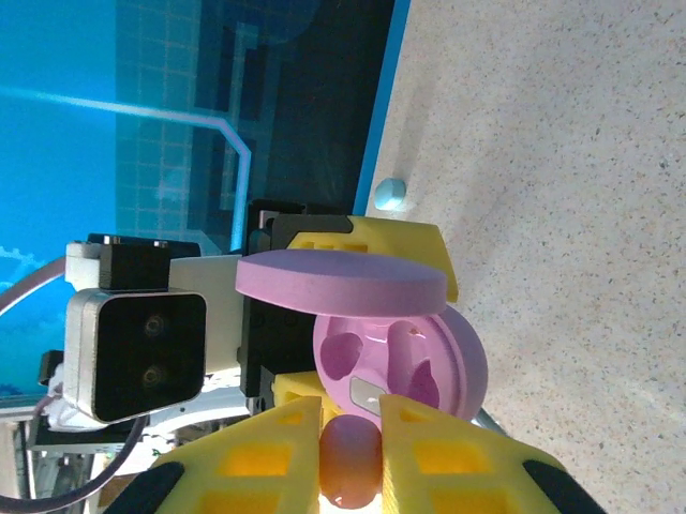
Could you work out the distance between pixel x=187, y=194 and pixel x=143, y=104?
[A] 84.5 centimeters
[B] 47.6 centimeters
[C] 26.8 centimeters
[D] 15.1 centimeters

[D]

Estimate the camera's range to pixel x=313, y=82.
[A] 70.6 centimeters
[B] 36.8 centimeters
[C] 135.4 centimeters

[A]

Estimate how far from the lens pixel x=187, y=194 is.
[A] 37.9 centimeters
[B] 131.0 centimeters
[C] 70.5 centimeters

[C]

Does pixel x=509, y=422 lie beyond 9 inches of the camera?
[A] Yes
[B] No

[A]

